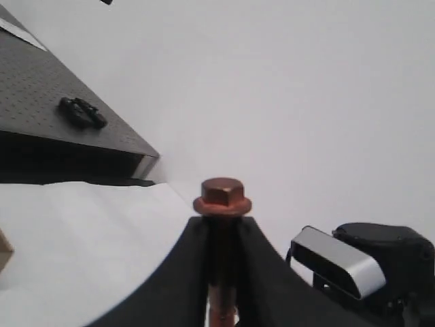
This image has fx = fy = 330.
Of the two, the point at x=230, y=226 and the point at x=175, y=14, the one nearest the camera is the point at x=230, y=226.
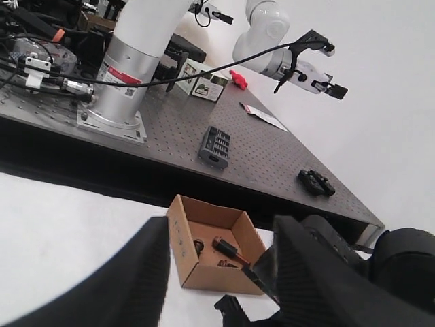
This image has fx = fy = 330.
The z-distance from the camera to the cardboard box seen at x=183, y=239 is 50.7 centimetres.
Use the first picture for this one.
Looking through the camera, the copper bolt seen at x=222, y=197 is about 11.0 centimetres away.
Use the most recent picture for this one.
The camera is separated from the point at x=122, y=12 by 59.4 centimetres.
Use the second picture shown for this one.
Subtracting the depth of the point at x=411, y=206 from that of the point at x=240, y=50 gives -15.7 centimetres.
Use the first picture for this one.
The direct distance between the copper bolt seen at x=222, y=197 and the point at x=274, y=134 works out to 68.8 centimetres.
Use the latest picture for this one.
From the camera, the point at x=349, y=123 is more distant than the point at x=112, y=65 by 54.8 centimetres.
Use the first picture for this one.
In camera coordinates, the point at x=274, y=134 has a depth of 78.3 centimetres.
